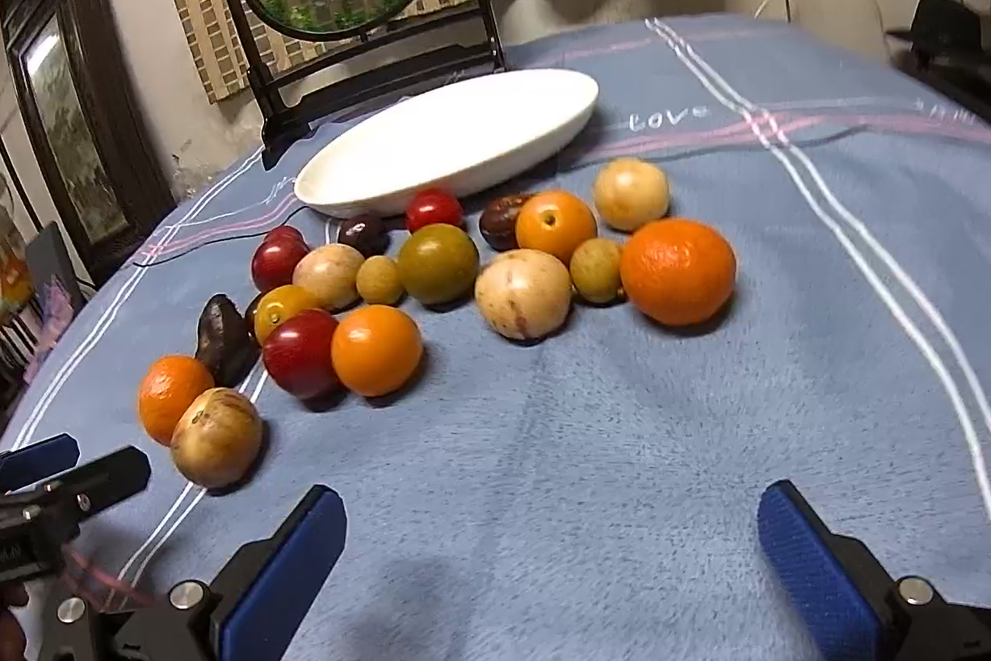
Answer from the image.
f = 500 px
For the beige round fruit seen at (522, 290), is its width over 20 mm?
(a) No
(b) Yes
b
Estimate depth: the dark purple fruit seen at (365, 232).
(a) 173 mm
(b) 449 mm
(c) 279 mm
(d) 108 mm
c
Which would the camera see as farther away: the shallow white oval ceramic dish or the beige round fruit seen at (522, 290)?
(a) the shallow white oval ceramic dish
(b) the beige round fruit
a
